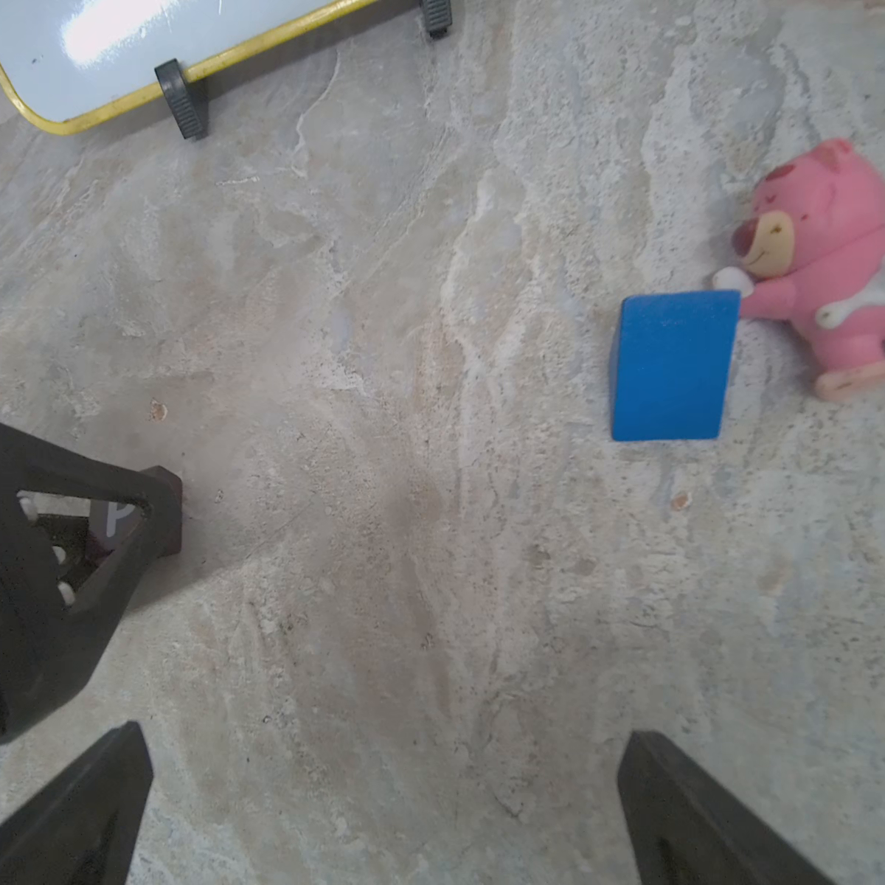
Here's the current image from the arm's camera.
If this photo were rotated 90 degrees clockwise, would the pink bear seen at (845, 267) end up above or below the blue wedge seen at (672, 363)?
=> below
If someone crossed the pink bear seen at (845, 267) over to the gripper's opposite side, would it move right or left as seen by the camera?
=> left
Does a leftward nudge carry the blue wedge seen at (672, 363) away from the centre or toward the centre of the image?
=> toward the centre
